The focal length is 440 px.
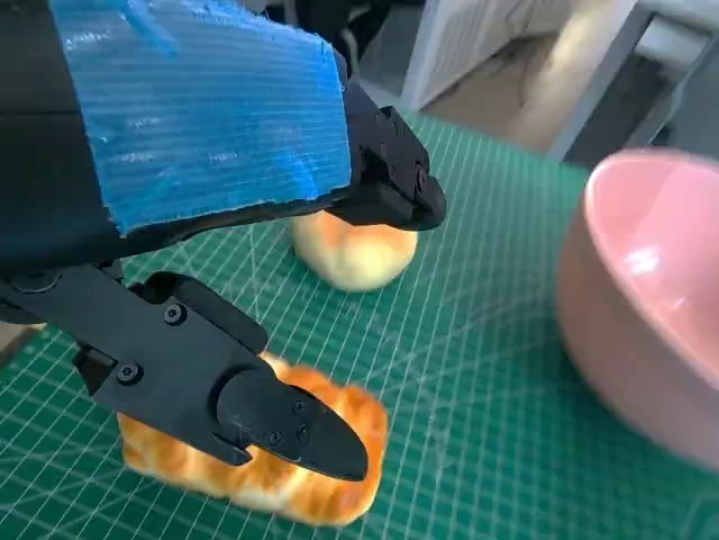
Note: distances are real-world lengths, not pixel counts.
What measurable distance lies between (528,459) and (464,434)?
34 millimetres

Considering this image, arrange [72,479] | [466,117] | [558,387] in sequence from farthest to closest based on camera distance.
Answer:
[466,117]
[558,387]
[72,479]

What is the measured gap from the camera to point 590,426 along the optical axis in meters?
0.240

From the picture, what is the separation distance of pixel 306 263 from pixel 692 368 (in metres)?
0.200

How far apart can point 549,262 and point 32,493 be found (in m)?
0.323

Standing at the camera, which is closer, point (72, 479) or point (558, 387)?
point (72, 479)

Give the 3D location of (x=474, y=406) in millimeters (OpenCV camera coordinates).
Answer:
(63, 72, 236)

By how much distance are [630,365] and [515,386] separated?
69 mm

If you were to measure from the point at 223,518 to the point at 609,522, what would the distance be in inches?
7.07

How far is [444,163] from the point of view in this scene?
1.250ft

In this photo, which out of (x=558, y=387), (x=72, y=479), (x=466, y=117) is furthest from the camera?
(x=466, y=117)

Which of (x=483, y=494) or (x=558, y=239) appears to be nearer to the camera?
(x=483, y=494)

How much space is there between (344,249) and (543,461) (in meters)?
0.154

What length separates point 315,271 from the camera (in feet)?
0.901

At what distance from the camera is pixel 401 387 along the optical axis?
0.776 feet

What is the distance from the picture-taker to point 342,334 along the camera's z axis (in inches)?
9.90

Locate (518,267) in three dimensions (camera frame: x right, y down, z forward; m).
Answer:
(0.114, -0.004, 0.314)

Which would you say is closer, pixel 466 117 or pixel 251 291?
pixel 251 291

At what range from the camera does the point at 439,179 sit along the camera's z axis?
0.365 metres

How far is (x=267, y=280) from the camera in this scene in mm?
267

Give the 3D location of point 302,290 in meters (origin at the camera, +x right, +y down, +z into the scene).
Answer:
(-0.033, 0.011, 0.267)

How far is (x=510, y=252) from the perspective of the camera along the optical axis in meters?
0.322

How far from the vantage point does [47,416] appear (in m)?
0.195
